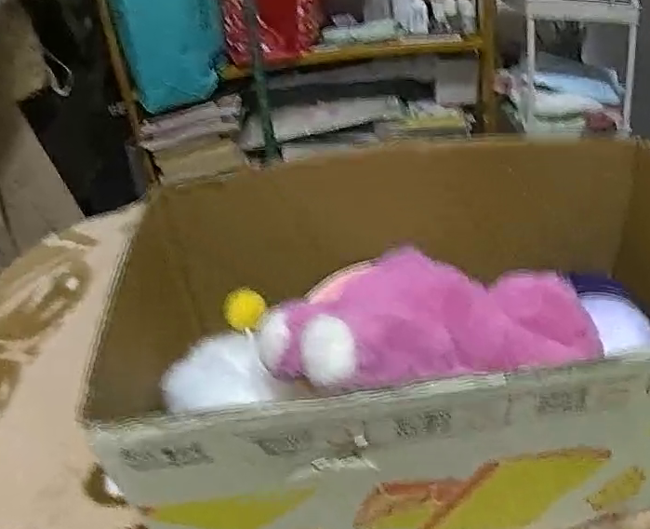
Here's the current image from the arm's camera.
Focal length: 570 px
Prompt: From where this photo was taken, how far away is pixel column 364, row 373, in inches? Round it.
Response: 6 in.

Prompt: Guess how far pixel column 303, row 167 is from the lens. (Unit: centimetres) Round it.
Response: 26 cm.

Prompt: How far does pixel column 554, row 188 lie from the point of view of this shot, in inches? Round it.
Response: 11 in.

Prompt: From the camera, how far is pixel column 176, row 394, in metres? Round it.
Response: 0.21 m.

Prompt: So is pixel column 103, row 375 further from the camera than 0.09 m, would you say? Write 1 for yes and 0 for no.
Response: 1

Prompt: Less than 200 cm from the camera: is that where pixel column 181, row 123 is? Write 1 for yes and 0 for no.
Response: 1

